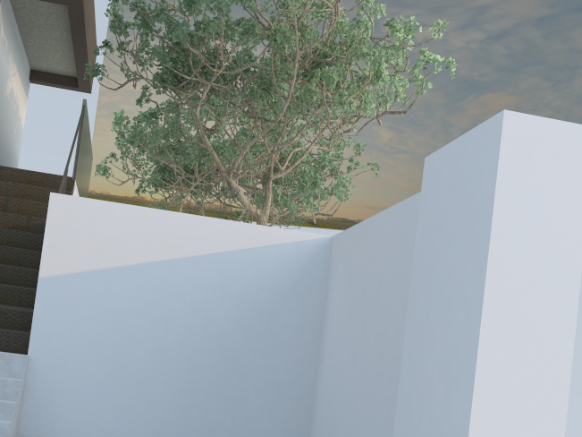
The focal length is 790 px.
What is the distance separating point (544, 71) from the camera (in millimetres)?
20573

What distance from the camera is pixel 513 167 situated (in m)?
3.86

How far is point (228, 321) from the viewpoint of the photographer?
746cm

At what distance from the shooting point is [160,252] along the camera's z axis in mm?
7423

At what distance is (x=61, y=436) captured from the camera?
6952 mm

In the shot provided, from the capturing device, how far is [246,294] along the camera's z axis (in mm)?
7539

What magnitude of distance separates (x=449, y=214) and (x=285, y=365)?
3.62 metres

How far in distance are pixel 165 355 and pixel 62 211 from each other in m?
1.63

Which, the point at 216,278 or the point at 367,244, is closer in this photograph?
the point at 367,244

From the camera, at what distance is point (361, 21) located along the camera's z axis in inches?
348

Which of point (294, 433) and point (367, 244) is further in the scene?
point (294, 433)

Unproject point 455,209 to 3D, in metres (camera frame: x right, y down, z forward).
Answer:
(0.86, -0.04, 4.23)

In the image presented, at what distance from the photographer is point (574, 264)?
3.85 m

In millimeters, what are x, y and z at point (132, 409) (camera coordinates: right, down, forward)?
(-1470, 1765, 7131)

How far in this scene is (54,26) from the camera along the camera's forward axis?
36.8 feet

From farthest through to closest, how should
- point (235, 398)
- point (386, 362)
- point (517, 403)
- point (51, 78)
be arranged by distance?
point (51, 78) > point (235, 398) > point (386, 362) > point (517, 403)

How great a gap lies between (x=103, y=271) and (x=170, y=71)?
335 cm

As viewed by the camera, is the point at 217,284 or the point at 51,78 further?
the point at 51,78

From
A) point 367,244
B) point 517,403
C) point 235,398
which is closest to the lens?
point 517,403

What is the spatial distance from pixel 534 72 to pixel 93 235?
1597cm

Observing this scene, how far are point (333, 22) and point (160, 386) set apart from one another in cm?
443

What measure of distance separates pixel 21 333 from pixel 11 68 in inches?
201

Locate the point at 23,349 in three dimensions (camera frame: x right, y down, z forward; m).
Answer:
(-2.49, 1.21, 7.17)
